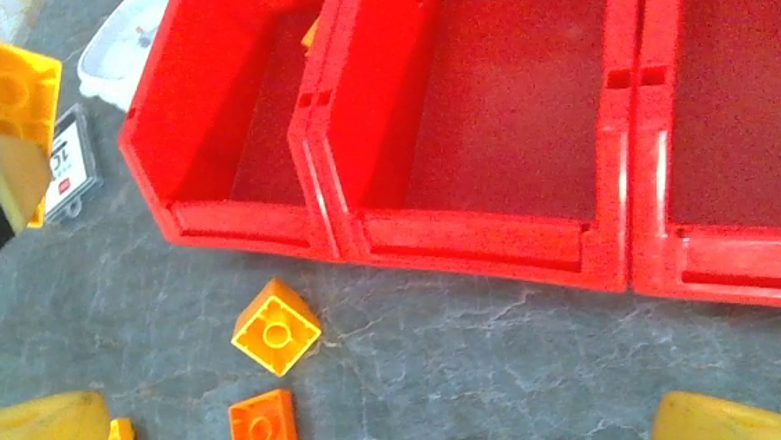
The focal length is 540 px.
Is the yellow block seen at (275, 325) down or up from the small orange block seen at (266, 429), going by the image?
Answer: up
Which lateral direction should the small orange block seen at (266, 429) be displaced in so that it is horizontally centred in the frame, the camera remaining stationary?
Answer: right
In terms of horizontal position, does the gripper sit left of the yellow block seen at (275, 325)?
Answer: no
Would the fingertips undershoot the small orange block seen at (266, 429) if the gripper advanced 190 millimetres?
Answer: no
